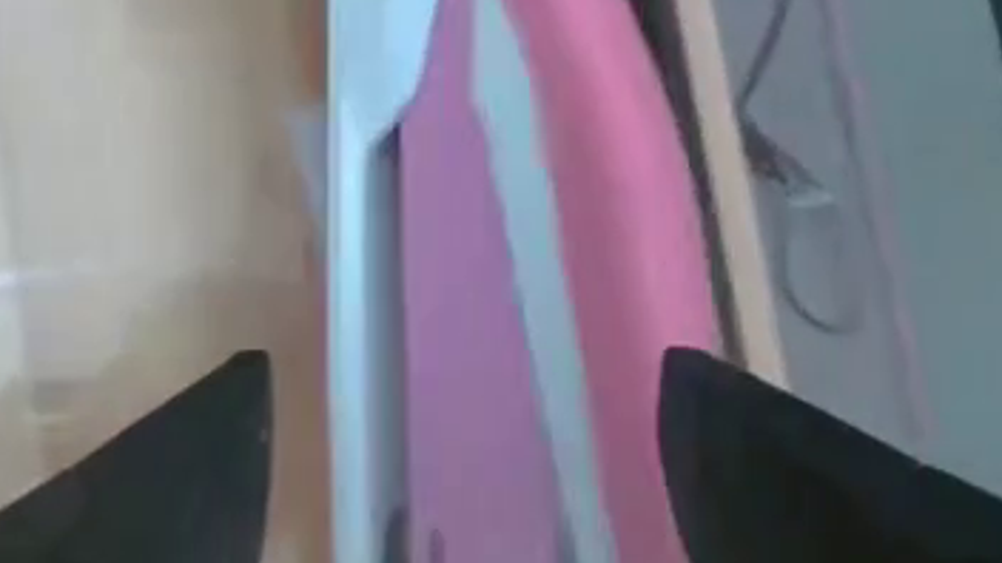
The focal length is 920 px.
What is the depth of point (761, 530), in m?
0.082
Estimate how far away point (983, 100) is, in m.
1.245
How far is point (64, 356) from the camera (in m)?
0.191
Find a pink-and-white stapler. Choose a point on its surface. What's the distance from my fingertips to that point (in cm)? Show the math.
Where the fingertips would meet: pixel (474, 386), depth ≈ 10.9 cm
Pink-and-white stapler: pixel (476, 282), depth ≈ 15.5 cm
Forward = object depth − fingertip depth = 15.5 − 10.9 = 4.6 cm
Right of the fingertips ≈ 0.5 cm
Down from the fingertips ≈ -1.0 cm
Distance = √(forward² + right² + down²) = √(4.6² + 0.5² + (-1.0)²) = 4.7 cm
